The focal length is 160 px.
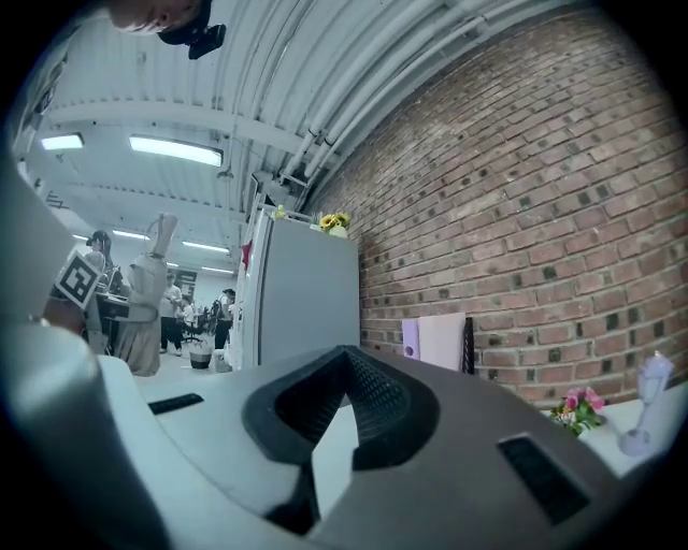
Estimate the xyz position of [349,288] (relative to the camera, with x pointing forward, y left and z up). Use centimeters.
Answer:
(87.4, -2.3, -11.1)

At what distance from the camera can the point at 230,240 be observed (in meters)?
3.887

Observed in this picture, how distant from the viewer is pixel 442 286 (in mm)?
588

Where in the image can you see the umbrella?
[145,291]

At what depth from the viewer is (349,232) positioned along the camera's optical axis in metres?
1.213

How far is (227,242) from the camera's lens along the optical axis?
12.825ft

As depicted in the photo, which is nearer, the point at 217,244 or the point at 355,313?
the point at 355,313

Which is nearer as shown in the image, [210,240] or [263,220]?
[263,220]

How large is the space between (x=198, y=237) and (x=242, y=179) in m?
2.931

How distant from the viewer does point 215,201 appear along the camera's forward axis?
2.551 meters

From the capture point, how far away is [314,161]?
4.855 feet

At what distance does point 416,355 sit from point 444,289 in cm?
31.4

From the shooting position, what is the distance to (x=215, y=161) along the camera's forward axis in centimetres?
129.6

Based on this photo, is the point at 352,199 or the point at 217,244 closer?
the point at 352,199

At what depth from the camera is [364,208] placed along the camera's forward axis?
1.100 metres

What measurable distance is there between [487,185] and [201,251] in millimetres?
5440

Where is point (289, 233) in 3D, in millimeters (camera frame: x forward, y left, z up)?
(727, 260, 160)

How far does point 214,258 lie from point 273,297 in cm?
484.5
